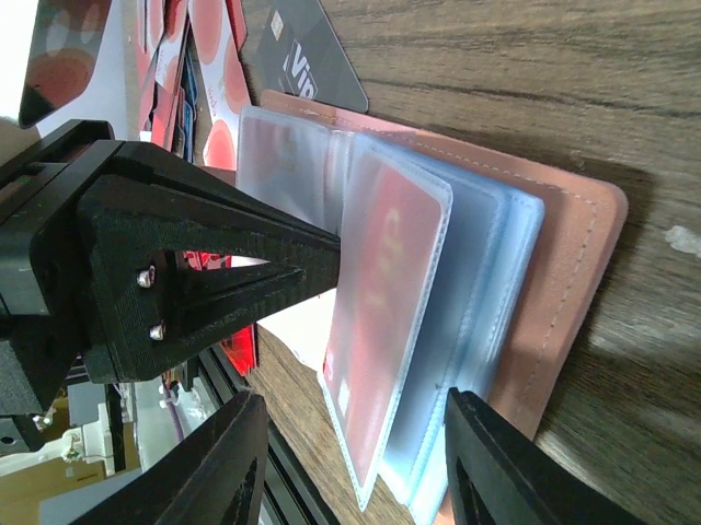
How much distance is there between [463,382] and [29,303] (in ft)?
0.326

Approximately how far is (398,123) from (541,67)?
0.046 m

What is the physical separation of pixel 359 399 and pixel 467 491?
0.148 ft

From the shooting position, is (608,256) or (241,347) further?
(241,347)

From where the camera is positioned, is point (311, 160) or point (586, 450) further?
point (311, 160)

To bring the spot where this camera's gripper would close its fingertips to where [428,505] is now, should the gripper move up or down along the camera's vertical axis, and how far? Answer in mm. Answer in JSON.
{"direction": "down", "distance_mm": 30}

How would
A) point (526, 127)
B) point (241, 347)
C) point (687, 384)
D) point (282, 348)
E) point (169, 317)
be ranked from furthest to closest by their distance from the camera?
1. point (241, 347)
2. point (282, 348)
3. point (169, 317)
4. point (526, 127)
5. point (687, 384)

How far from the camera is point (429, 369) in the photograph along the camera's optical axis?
10.4 centimetres

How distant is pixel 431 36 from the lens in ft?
0.372

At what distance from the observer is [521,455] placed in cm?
6.4

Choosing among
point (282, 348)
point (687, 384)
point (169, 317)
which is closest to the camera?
point (687, 384)

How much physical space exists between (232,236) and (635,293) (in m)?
0.101

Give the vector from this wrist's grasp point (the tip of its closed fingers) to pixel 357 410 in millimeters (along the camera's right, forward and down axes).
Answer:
(1, 30, 9)

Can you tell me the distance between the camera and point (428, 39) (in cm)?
11.4

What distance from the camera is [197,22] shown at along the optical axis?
0.264 meters

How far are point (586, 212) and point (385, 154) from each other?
0.053 meters

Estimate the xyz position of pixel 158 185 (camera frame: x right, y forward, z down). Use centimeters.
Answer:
(-5.6, 12.4, -2.3)

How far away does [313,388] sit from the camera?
0.628ft

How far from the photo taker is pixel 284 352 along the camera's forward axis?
0.704 ft

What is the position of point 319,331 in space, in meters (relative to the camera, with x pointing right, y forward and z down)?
(-0.011, 0.162, 0.026)

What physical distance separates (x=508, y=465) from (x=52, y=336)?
0.362 ft

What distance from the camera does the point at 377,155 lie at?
11.8 centimetres

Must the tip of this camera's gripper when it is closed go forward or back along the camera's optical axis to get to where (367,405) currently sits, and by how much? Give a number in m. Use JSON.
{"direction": "forward", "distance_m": 0.024}

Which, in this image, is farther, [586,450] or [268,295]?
[268,295]

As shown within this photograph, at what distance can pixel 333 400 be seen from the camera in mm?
145

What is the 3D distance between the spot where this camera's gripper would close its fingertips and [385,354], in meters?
0.020

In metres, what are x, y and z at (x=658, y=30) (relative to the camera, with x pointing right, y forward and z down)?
(0.052, 0.072, -0.039)
